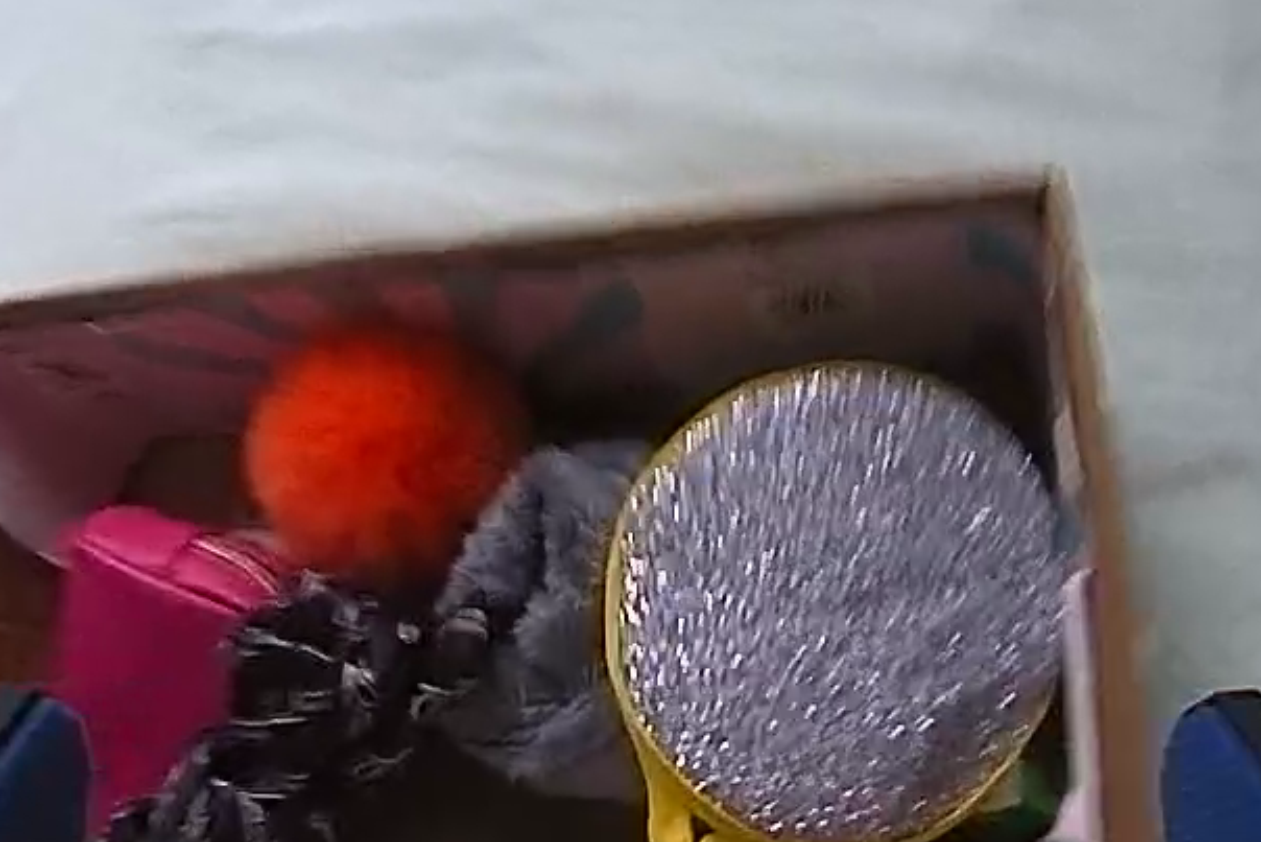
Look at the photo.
From the image, the width of the orange pom-pom at x=385, y=435 is estimated at 2.5 in.
The vector from the cardboard box at x=49, y=408 to the orange pom-pom at x=385, y=435 has a length of 5.4 in.
